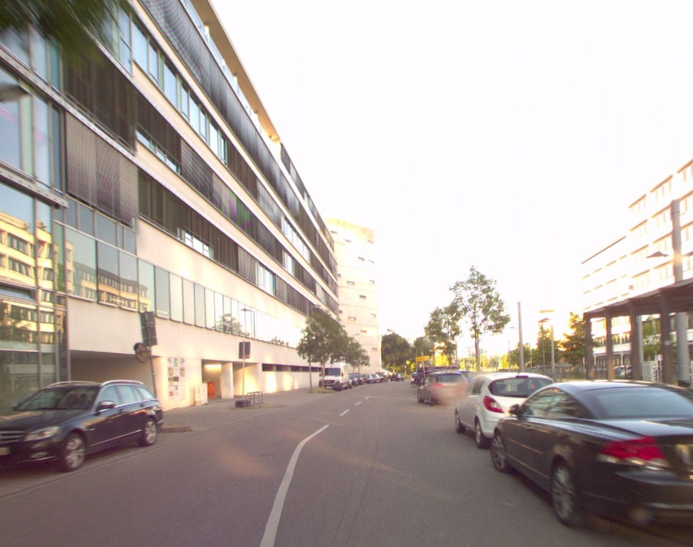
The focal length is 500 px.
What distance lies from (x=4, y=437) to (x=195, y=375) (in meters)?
17.8

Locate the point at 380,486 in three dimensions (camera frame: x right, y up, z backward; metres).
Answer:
(0.46, -2.84, -6.34)

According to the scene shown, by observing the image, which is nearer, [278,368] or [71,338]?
[71,338]

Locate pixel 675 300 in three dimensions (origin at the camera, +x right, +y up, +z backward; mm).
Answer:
(6445, -579, -9987)

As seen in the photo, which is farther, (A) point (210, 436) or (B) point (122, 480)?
(A) point (210, 436)

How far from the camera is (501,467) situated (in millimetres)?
7100

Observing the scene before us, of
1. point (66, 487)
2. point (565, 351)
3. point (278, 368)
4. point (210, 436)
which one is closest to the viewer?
point (66, 487)

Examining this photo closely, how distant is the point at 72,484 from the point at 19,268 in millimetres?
10699

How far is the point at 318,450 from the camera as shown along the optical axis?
935cm

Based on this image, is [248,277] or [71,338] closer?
[71,338]

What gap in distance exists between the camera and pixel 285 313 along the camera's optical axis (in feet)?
148

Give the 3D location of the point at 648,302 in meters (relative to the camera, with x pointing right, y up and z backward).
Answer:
(5.96, -0.62, -10.04)

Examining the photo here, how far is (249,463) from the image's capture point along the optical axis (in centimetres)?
825

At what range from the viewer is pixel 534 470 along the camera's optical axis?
18.1ft

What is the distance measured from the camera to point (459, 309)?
2634 centimetres

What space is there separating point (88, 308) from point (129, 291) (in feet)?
8.41

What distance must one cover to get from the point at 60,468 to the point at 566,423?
7386mm

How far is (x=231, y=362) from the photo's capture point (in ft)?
100

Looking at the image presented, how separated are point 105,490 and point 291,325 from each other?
4106cm

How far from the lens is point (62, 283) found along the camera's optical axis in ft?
50.3

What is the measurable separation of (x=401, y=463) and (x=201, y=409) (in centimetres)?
1582

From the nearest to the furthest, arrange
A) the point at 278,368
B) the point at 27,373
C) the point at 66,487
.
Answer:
1. the point at 66,487
2. the point at 27,373
3. the point at 278,368

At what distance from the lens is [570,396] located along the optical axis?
537cm
